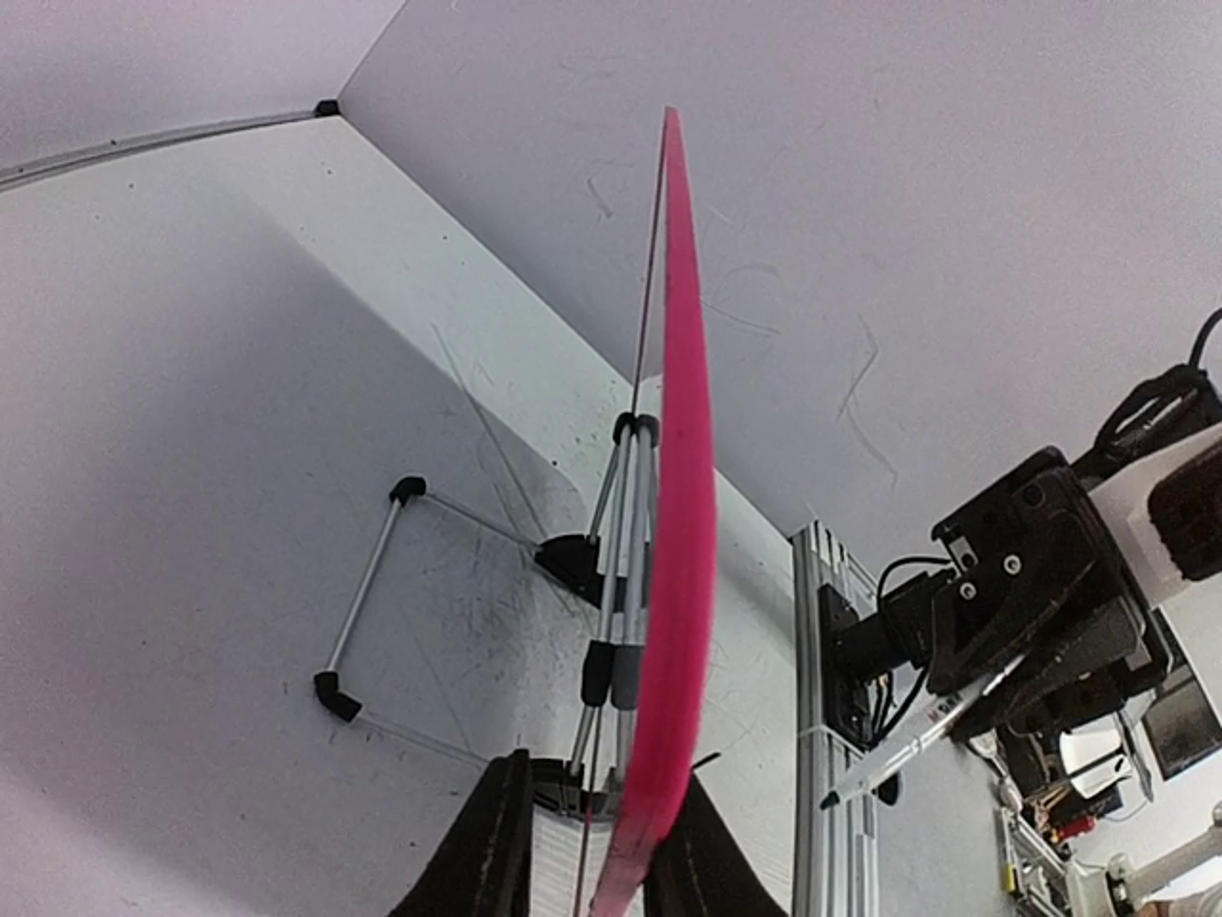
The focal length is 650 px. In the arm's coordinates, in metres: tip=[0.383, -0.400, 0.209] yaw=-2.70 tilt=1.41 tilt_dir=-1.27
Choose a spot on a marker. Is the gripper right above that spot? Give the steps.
Marker: pixel (930, 725)
Where the gripper would land: (257, 894)
Offset right in the image ~ 0.104 m
Offset up in the image ~ 0.031 m
Image right, in the arm's axes = (cos(yaw), sin(yaw)) = (cos(-2.70), sin(-2.70)) = (-0.904, -0.427)
Image up, in the arm's axes = (-sin(yaw), cos(yaw)) = (0.427, -0.904)
Move = offset right * image right + offset up * image up = 0.104 * (-0.904, -0.427) + 0.031 * (0.427, -0.904) = (-0.081, -0.072) m
New position = tip + move = (0.383, -0.400) + (-0.081, -0.072) = (0.302, -0.472) m
Distance to move = sqrt((-0.081)**2 + (-0.072)**2) = 0.108 m
Lined up (within 0.02 m)? 0.108 >= 0.02, so no
